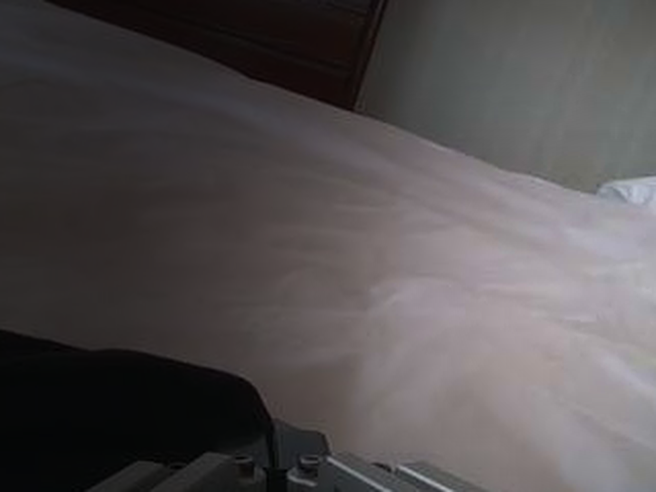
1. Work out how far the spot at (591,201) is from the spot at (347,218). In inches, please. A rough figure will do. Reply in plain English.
The spot at (591,201) and the spot at (347,218) sit about 23 inches from each other.
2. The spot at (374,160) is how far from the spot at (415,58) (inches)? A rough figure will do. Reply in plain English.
distance from the spot at (415,58) to the spot at (374,160) is roughly 88 inches
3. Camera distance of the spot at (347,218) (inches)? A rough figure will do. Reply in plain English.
By my estimate, the spot at (347,218) is 27 inches from the camera.
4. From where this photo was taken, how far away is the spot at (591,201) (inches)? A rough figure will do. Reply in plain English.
The range from the camera to the spot at (591,201) is 46 inches.
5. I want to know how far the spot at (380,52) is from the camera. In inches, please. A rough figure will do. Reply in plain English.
In camera coordinates, the spot at (380,52) has a depth of 120 inches.
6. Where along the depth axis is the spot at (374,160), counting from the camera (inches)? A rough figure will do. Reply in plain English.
The estimated depth of the spot at (374,160) from the camera is 36 inches.
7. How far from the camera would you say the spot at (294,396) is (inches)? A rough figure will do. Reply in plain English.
In camera coordinates, the spot at (294,396) has a depth of 16 inches.
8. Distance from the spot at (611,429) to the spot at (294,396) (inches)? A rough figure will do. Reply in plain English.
Taking depth into account, the spot at (294,396) and the spot at (611,429) are 7 inches apart.
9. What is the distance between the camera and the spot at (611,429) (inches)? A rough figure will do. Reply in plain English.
Relative to the camera, the spot at (611,429) sits at a depth of 18 inches.
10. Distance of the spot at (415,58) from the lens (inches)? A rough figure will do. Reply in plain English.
The camera sees the spot at (415,58) at a depth of 120 inches.
